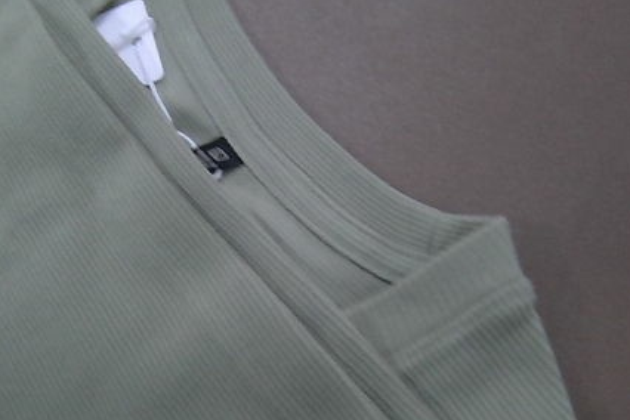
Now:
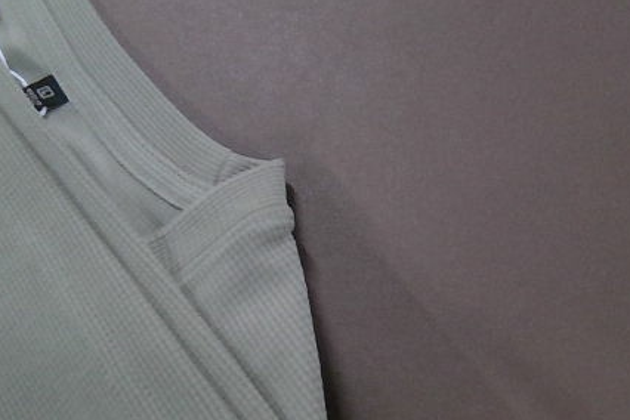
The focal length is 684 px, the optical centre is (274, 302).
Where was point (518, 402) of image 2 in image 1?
out of view
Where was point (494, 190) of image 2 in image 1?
out of view
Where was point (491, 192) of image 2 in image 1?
out of view
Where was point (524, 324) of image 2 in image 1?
out of view
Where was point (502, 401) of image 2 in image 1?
out of view
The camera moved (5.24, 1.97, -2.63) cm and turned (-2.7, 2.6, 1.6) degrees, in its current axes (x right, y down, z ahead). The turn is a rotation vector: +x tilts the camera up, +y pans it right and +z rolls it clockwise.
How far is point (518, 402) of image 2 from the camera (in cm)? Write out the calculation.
In image 1: out of view, so can't triangulate
Depth by eye ≈ 19.3 cm
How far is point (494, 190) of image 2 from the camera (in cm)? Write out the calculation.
In image 1: out of view, so can't triangulate
Depth by eye ≈ 20.7 cm
